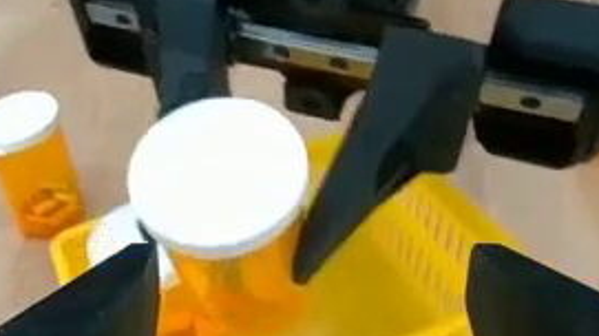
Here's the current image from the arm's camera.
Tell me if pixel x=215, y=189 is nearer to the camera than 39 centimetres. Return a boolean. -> True
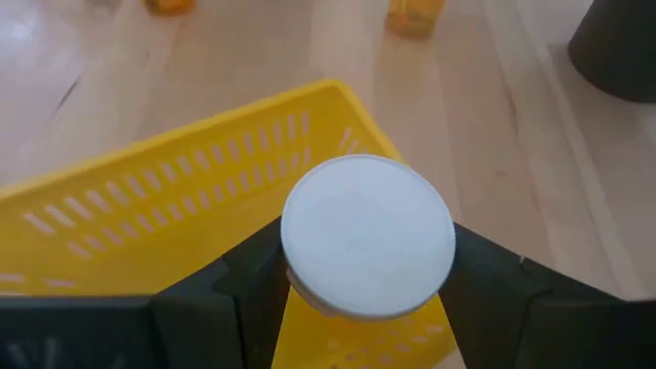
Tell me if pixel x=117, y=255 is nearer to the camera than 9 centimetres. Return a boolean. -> False
